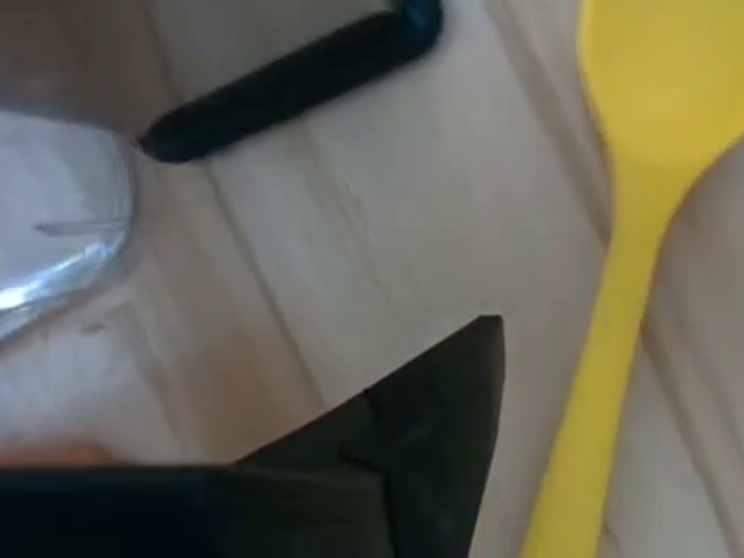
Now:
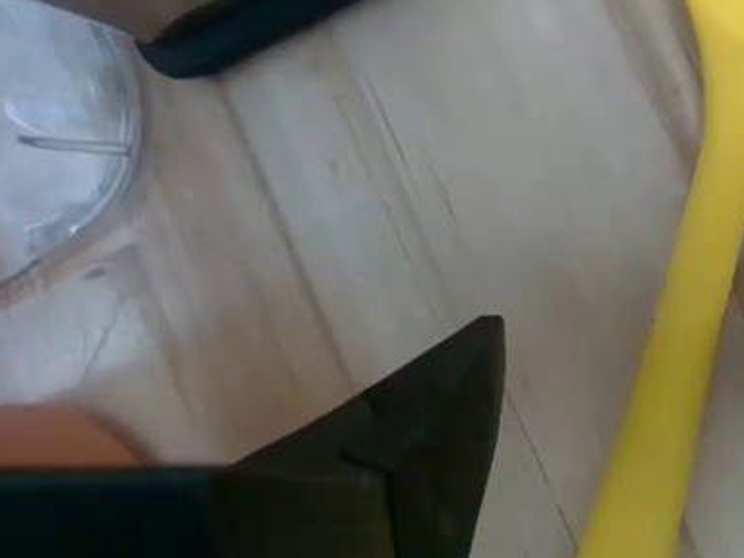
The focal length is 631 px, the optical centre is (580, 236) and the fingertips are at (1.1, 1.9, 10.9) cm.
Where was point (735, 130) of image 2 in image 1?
[639, 219]
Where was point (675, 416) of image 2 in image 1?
[596, 445]
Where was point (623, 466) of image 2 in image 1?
[555, 485]
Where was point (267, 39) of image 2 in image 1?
[248, 130]
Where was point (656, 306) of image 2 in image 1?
[579, 356]
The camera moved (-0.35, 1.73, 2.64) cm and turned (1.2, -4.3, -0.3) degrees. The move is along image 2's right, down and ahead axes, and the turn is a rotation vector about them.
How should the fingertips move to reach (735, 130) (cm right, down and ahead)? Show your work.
In image 1: (639, 219)
Lens distortion: small
Corrected for the turn = (639, 219) rotated by (-1.2, 4.3, 0.3) degrees = (687, 233)
Disparity in y = 233 − 130 = 103 px
Pixels from centre = 233 − 236 = -3 px
Depth = (focal length × move down − pixels from centre × move ahead) / disparity = (631 × 1.73 − (-3) × 2.64) / 103 = (1091.63 − (-7.92)) / 103 = 1099.55 / 103 = 10.7 cm
Right of the camera = (x − centre x) × depth / focal length = (735 − 580) × 10.7 / 631 = 2.6 cm
Down from the camera = (y − centre y) × depth / focal length = (130 − 236) × 10.7 / 631 = -1.8 cm
Offset = (right, down, depth) − fingertips = (2.6, -1.8, 10.7) − (1.1, 1.9, 10.9) = (1.5, -3.7, -0.2) cm
Between the fingers? no
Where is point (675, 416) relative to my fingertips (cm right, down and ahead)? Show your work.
In image 1: (596, 445)
Lens distortion: small
Corrected for the turn = (596, 445) rotated by (-1.2, 4.3, 0.3) degrees = (643, 461)
Disparity in y = 461 − 416 = 45 px
Pixels from centre = 461 − 236 = 225 px
Depth = (focal length × move down − pixels from centre × move ahead) / disparity = (631 × 1.73 − 225 × 2.64) / 45 = (1091.63 − 594) / 45 = 497.63 / 45 = 11.1 cm
Right of the camera = (x − centre x) × depth / focal length = (675 − 580) × 11.1 / 631 = 1.7 cm
Down from the camera = (y − centre y) × depth / focal length = (416 − 236) × 11.1 / 631 = 3.2 cm
Offset = (right, down, depth) − fingertips = (1.7, 3.2, 11.1) − (1.1, 1.9, 10.9) = (0.6, 1.3, 0.2) cm
Between the fingers? maybe
